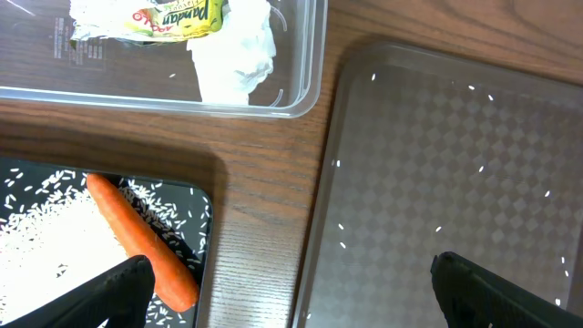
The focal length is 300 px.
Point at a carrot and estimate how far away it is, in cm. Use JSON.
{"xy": [175, 288], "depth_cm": 24.6}
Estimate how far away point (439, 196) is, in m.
0.291
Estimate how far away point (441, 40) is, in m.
0.290
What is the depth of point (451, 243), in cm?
29.3
